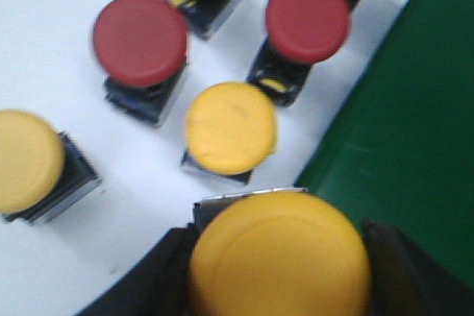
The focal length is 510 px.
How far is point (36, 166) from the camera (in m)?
0.193
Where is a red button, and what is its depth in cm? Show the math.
Position in the image: (139, 35)
Edges: (93, 40), (186, 40)
Size in pixels = 186 - 93 = 93 px
Real size ≈ 3.7 cm
Depth = focal length × real size / size in pixels = 510 × 3.7 / 93 = 20.3 cm
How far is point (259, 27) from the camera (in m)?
0.294
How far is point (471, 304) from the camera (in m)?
0.084
